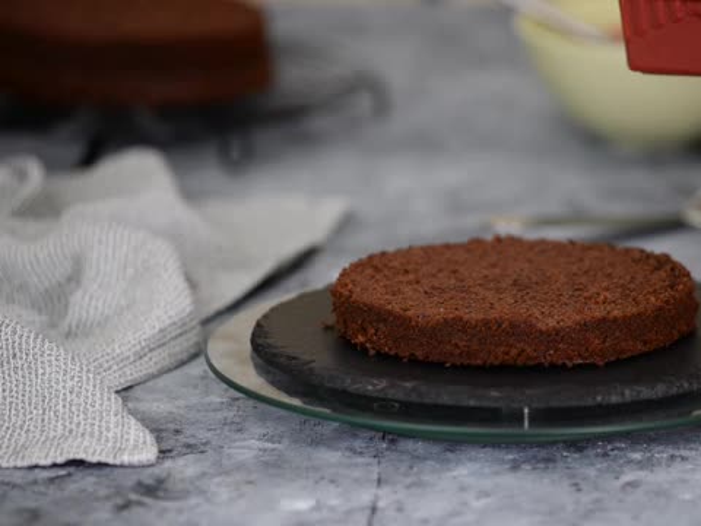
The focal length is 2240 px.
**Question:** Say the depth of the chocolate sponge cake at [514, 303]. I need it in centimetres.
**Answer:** 108.7 centimetres

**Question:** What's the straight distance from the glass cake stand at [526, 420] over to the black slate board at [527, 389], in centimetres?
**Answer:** 1.5 centimetres

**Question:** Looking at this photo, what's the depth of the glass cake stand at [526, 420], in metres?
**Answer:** 1.027 metres

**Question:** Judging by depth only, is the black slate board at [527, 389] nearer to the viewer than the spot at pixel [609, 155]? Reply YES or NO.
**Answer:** YES

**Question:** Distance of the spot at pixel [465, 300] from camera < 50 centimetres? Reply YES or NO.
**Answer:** NO

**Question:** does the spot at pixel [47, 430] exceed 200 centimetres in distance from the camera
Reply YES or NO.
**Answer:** NO

